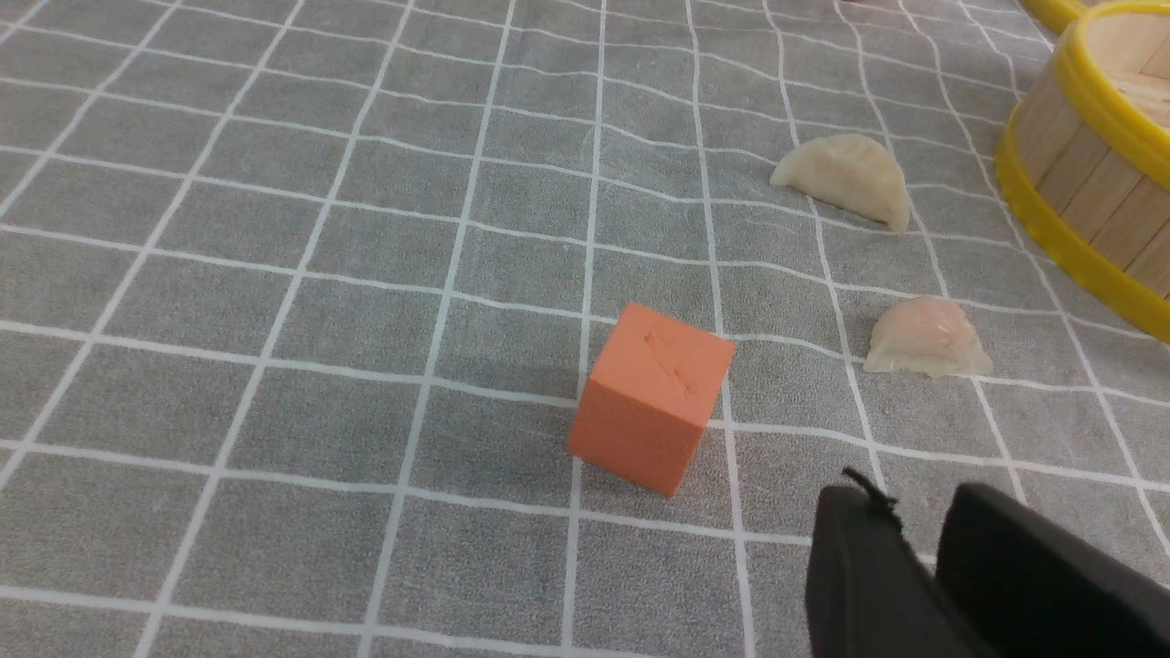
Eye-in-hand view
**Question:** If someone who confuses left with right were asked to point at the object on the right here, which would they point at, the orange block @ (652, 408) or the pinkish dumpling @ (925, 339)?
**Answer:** the orange block

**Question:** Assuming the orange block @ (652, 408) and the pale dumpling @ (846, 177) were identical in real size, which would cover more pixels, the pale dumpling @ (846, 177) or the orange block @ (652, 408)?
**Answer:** the orange block

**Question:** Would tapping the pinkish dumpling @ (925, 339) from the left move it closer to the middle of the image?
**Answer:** no

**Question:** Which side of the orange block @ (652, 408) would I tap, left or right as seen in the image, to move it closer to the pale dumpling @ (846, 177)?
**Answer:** left

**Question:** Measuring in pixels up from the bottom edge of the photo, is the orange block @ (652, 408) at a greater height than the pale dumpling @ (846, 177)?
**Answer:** no

